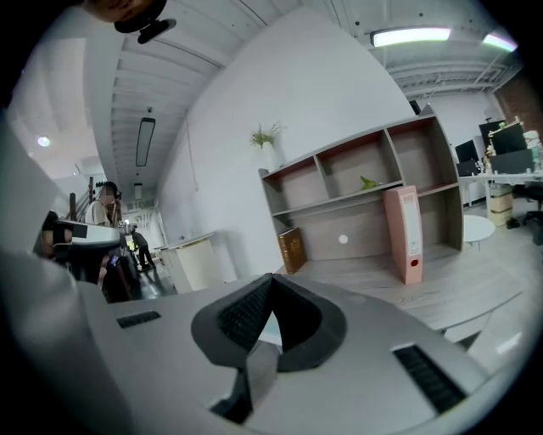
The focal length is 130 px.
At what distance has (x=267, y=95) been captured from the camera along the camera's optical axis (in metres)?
0.698

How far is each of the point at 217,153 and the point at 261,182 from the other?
0.723m

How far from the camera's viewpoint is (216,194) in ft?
3.866

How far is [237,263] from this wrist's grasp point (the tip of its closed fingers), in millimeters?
1224

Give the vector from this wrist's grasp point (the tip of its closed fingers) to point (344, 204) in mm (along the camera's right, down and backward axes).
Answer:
(348, -97, -475)

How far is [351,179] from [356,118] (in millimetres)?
311

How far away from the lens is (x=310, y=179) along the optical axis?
0.660 meters

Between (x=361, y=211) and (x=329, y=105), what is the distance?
1.887 feet

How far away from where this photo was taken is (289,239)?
659 mm

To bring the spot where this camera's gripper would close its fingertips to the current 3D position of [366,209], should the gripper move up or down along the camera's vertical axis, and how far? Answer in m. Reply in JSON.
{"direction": "up", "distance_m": 0.071}

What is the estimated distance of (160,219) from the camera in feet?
9.984

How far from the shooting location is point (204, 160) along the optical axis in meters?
1.229

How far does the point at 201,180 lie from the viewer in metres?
1.314

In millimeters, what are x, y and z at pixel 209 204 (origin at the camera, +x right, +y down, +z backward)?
(-705, -97, -1293)

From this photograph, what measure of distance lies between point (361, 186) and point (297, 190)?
1.093 ft

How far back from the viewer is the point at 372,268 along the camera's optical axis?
45.2 cm

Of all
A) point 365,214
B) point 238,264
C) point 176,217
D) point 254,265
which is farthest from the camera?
point 176,217

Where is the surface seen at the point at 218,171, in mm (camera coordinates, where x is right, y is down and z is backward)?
(-521, -392, -1107)

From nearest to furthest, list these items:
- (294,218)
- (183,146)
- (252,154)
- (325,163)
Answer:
(325,163) < (294,218) < (252,154) < (183,146)

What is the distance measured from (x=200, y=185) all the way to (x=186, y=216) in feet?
2.475

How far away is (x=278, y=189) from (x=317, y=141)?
1.155 feet

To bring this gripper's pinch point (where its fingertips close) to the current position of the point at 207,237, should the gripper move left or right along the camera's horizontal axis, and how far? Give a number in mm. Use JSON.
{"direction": "left", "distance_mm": 510}

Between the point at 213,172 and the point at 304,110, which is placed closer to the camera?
the point at 304,110

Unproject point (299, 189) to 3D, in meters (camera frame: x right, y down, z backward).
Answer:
(0.139, -0.137, -0.707)

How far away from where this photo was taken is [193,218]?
160.6cm

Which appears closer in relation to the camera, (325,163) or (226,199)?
(325,163)

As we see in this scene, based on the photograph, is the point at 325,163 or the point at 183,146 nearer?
the point at 325,163
